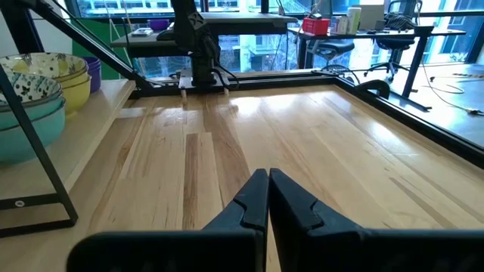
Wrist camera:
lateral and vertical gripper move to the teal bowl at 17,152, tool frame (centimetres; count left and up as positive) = [25.3, -4.9]
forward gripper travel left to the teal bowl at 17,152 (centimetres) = 14.1
